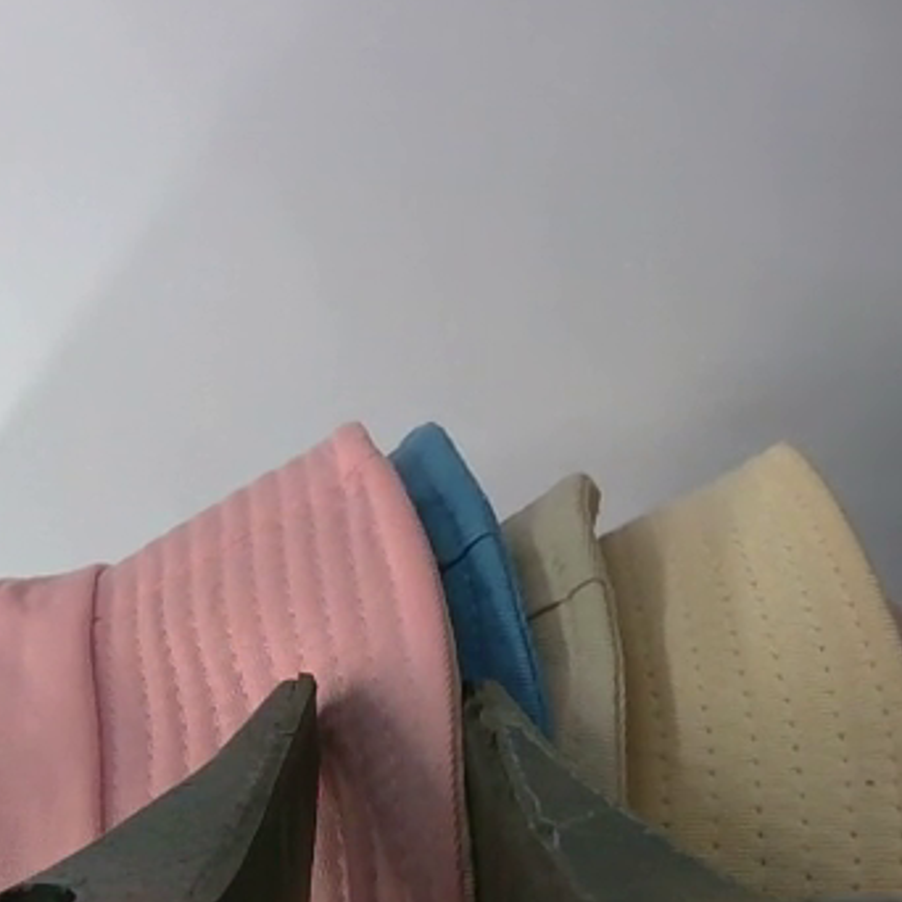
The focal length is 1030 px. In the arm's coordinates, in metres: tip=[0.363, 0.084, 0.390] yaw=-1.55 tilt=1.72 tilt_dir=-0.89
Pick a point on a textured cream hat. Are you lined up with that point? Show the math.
Textured cream hat: pixel (779, 752)
Spot straight below the gripper: (399, 717)
Gap right in the image ≈ 0.005 m
Gap up in the image ≈ 0.005 m, ignoring height (the point only appears below the landing spot because of the viewpoint)
Image right, in the arm's axes = (cos(yaw), sin(yaw)) = (cos(-1.55), sin(-1.55)) = (0.021, -1.000)
Image up, in the arm's axes = (-sin(yaw), cos(yaw)) = (1.000, 0.021)
Move = gap right × image right + gap up × image up = 0.005 × (0.021, -1.000) + 0.005 × (1.000, 0.021) = (0.005, -0.005) m
Target = tip + move = (0.363, 0.084) + (0.005, -0.005) = (0.368, 0.079) m
Distance to move = √(0.005² + (-0.005)²) = 0.007 m
Lined up (within 0.02 m)? 0.007 < 0.02, so yes
